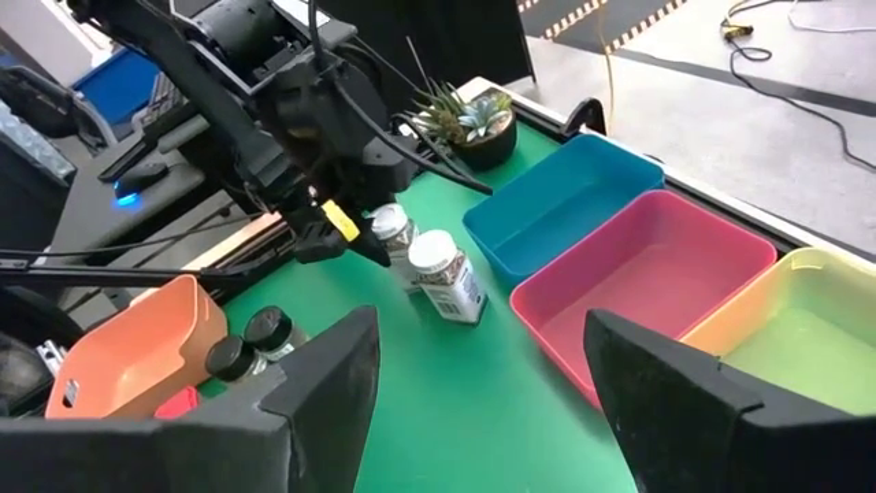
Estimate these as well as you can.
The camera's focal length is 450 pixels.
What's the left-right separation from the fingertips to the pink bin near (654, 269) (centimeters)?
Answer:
19.8 cm to the right
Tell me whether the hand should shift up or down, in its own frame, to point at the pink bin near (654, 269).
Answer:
down
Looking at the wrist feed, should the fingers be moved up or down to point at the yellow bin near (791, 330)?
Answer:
down
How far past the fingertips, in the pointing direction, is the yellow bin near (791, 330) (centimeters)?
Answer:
21.5 cm
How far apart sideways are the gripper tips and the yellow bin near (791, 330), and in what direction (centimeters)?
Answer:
27.0 cm to the right
